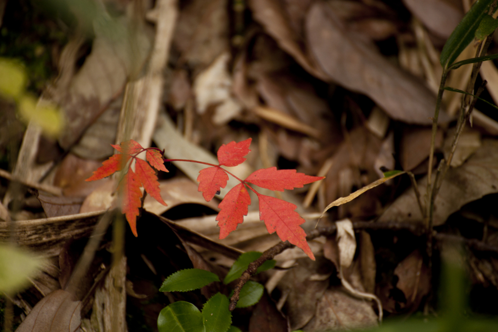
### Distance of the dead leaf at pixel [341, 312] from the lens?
18.6 cm

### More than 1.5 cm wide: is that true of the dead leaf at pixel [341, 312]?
Yes

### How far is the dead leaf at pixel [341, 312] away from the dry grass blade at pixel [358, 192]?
7.5 cm

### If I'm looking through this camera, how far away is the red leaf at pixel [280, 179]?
15.3 cm

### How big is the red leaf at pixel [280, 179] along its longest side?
3.5 cm

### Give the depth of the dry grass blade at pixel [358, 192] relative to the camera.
15.6 cm

